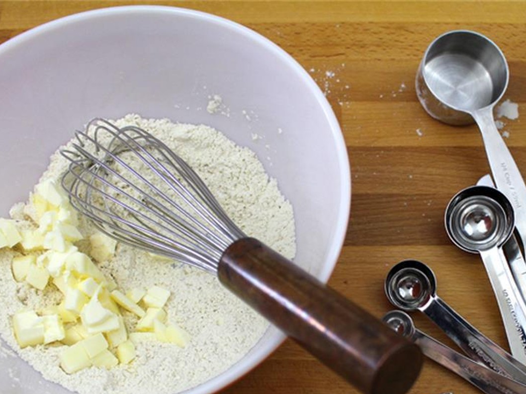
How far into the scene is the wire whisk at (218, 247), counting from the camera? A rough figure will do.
45 cm
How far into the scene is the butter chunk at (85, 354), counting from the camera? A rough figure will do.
47 cm
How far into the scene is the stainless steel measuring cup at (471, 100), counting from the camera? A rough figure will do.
57 cm
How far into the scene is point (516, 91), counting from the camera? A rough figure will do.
57 cm
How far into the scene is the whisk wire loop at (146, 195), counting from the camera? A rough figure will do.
49 cm
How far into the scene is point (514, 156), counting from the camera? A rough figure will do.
55 cm
